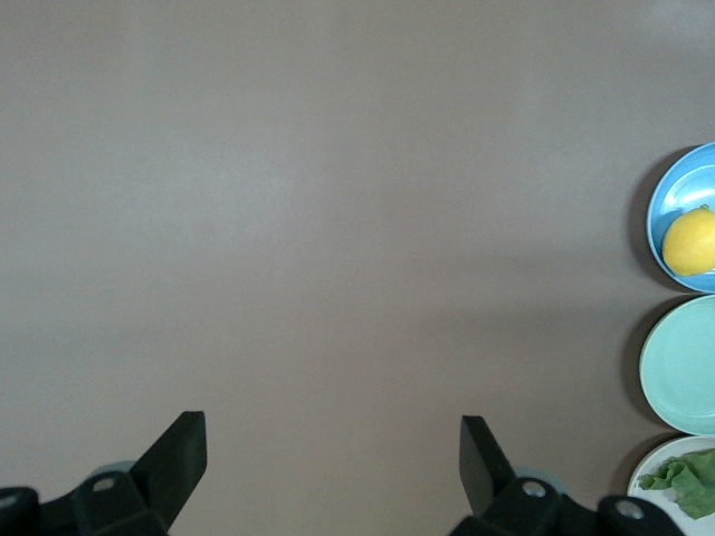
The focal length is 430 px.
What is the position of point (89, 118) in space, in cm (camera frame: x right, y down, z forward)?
(-36.5, -20.8, 57.8)

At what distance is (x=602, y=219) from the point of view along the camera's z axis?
0.580m

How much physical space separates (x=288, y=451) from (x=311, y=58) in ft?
1.796

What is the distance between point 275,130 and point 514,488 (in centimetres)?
55.0

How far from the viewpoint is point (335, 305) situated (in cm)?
60.2

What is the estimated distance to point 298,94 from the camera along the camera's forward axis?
0.569 metres

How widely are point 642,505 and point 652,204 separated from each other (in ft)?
1.900

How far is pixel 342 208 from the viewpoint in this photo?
23.07 inches

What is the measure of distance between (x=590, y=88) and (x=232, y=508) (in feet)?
2.543

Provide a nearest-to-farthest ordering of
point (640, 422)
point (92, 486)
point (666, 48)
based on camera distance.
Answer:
point (92, 486)
point (666, 48)
point (640, 422)

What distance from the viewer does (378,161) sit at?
577 mm

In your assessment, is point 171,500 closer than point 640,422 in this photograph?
Yes

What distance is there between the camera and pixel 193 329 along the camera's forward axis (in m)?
0.611

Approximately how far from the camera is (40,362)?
62.2 centimetres

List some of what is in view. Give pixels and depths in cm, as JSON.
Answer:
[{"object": "lettuce", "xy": [687, 481], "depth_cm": 59.5}, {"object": "blue plate", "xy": [670, 190], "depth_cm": 56.6}, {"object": "lemon", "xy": [689, 241], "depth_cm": 52.6}]

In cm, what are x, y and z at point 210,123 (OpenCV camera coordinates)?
(-20.1, -20.0, 57.6)

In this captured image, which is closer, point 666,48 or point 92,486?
point 92,486

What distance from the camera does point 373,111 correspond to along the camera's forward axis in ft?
1.869
